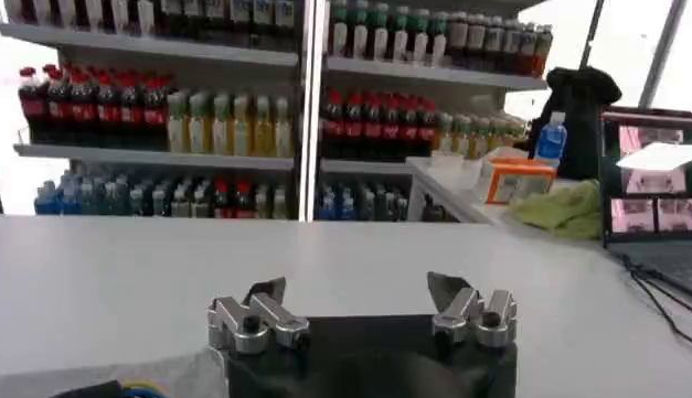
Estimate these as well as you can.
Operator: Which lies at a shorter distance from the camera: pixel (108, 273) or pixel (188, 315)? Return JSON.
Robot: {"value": "pixel (188, 315)"}
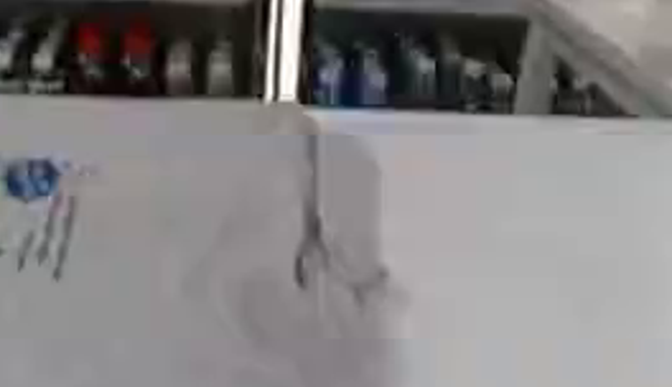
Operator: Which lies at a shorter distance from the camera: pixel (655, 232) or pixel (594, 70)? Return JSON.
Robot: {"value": "pixel (655, 232)"}
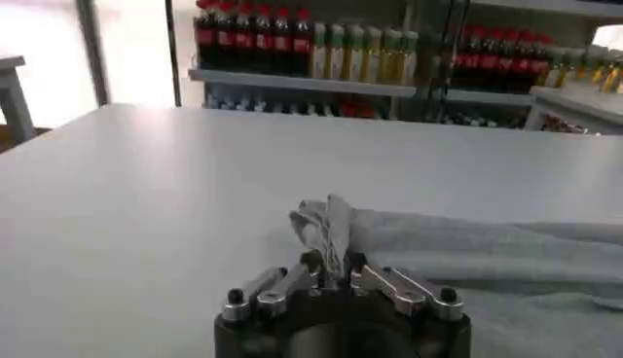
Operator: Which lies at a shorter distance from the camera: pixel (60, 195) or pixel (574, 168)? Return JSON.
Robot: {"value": "pixel (60, 195)"}
